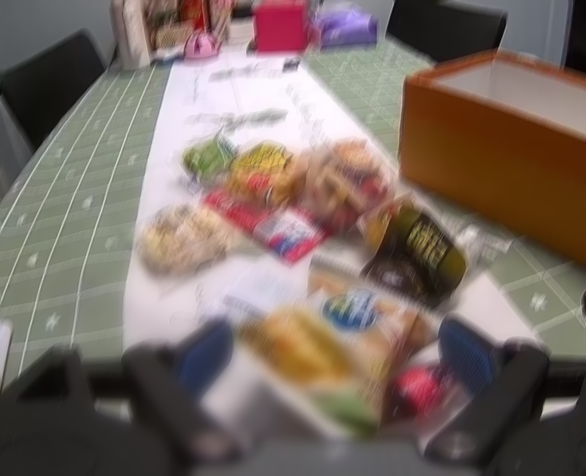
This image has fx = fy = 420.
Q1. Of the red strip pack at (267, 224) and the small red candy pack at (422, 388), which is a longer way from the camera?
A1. The red strip pack.

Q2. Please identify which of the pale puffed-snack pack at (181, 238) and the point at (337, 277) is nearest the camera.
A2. The point at (337, 277).

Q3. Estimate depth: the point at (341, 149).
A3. 361 mm.

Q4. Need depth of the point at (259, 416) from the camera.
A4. 238 mm.

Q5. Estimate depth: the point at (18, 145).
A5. 1236 mm.

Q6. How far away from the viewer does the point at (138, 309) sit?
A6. 317 mm.

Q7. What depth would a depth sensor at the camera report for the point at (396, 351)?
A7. 218 mm.

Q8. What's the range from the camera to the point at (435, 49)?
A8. 917 mm.

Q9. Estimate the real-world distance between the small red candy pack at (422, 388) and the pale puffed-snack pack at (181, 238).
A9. 236 mm.

